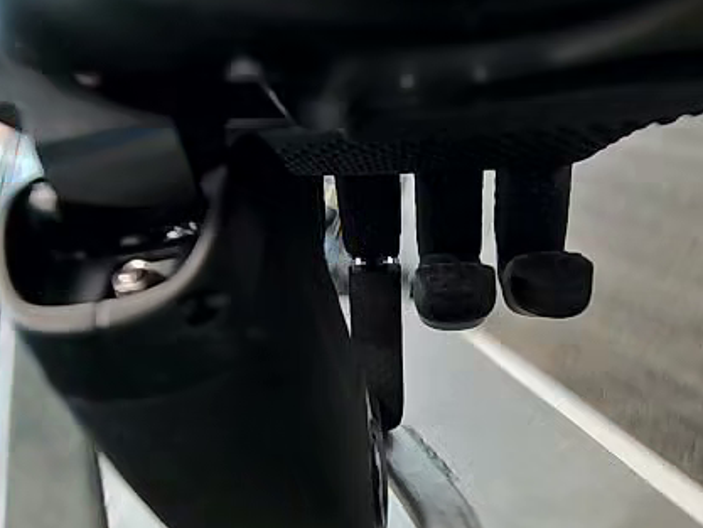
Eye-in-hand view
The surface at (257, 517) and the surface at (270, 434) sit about 1.4 centimeters from each other.
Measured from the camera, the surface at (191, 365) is 5.4 centimeters away.
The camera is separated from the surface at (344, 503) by 7.4 centimeters.
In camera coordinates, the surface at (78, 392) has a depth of 5.4 centimeters.
